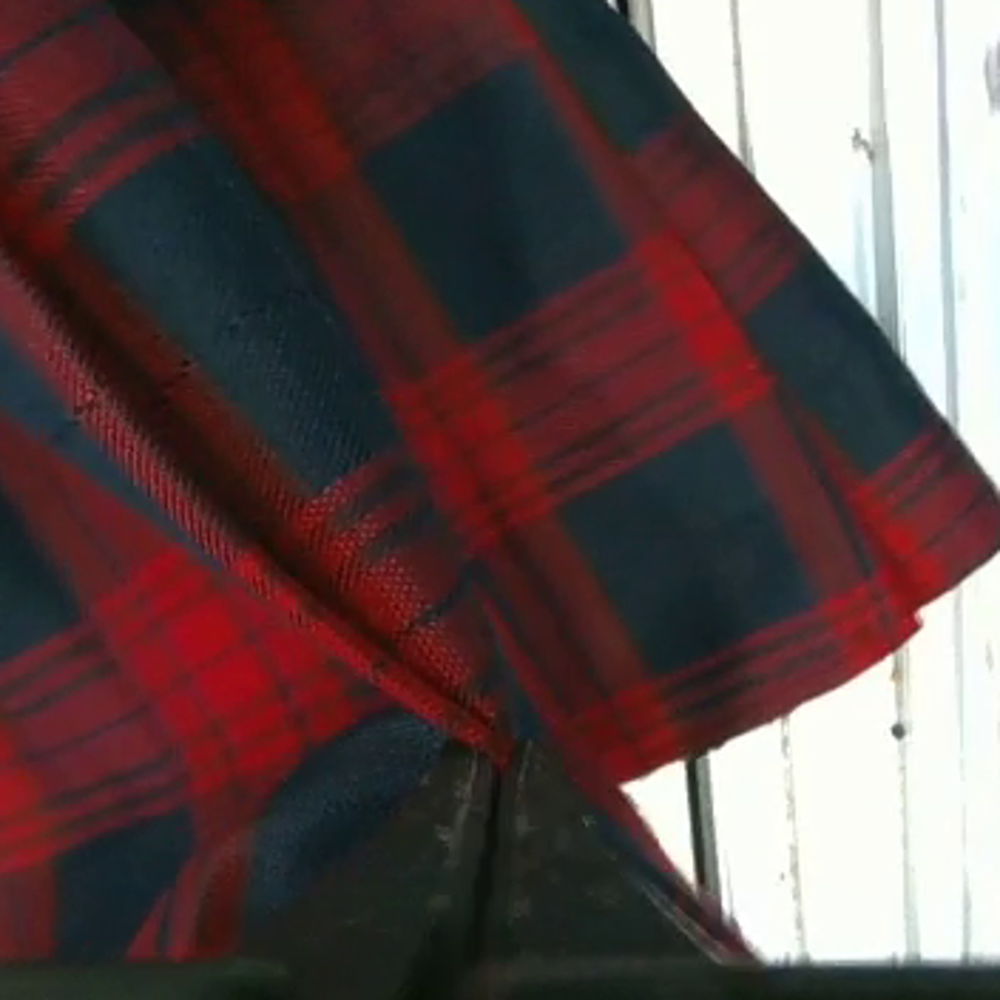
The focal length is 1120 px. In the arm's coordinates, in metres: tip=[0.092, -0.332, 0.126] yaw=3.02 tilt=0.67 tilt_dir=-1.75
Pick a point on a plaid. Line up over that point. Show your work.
Plaid: at (220, 379)
Spot straight below the gripper: (504, 632)
Offset right in the picture ~ -0.042 m
Offset up in the picture ~ 0.050 m
Picture right, in the arm's axes = (cos(yaw), sin(yaw)) = (cos(3.02), sin(3.02)) = (-0.993, 0.121)
Picture up, in the arm's axes = (-sin(yaw), cos(yaw)) = (-0.121, -0.993)
Move = offset right * picture right + offset up * picture up = -0.042 * (-0.993, 0.121) + 0.050 * (-0.121, -0.993) = (0.036, -0.055) m
New position = tip + move = (0.092, -0.332) + (0.036, -0.055) = (0.128, -0.387) m
Distance to move = sqrt(0.036**2 + (-0.055)**2) = 0.066 m
Lined up to begin with (within 0.02 m)? 0.066 >= 0.02, so no
